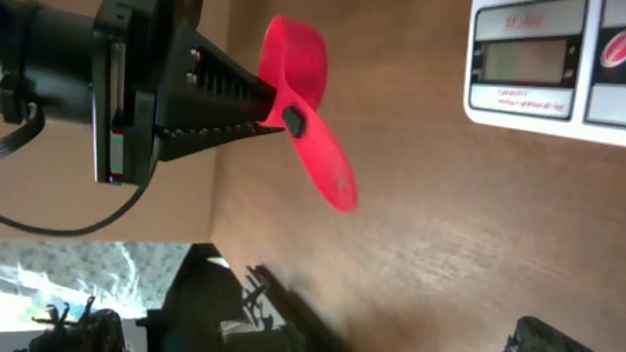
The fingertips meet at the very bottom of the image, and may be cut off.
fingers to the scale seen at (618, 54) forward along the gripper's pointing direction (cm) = 11.4
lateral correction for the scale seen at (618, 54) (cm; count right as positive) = 12.1
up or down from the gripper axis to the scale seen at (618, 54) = up
